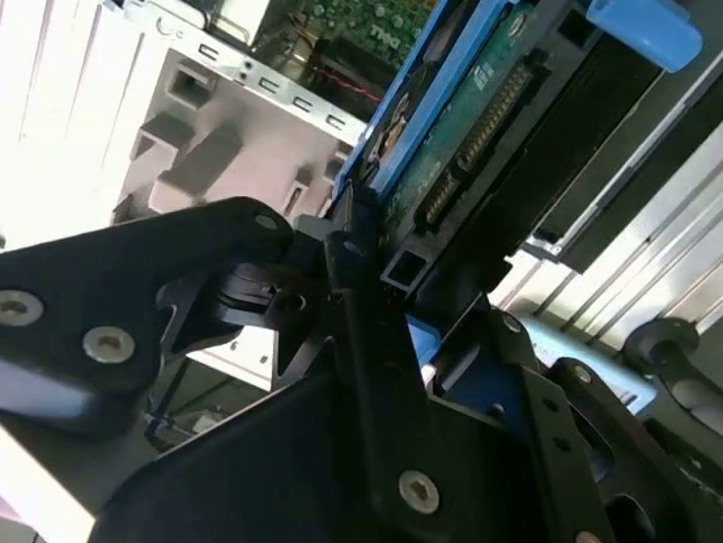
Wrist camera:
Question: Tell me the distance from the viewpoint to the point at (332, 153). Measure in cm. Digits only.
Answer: 49.0

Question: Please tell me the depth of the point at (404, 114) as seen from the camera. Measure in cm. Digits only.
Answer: 17.1

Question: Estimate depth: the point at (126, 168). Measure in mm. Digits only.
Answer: 522

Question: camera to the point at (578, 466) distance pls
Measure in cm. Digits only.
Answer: 8.5

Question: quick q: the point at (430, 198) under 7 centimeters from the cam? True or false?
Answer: false

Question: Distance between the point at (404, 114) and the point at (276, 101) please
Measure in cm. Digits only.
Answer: 15.6

